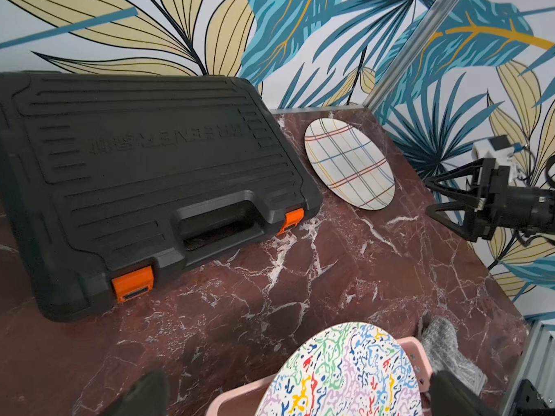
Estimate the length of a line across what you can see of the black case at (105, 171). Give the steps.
Actual size ~ 35.7 cm
Endpoints: (4, 206), (271, 115)
Apparent size = sqrt((271 - 4)**2 + (206 - 115)**2) = 282 px
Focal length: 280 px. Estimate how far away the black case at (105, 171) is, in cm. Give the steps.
Depth = focal length * actual size / apparent size = 280 * 35.7 / 282 = 35.4 cm
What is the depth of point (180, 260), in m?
0.31
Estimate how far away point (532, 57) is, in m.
0.59
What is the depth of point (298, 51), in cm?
56.8
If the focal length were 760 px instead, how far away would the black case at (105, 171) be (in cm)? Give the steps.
Depth = focal length * actual size / apparent size = 760 * 35.7 / 282 = 96.2 cm
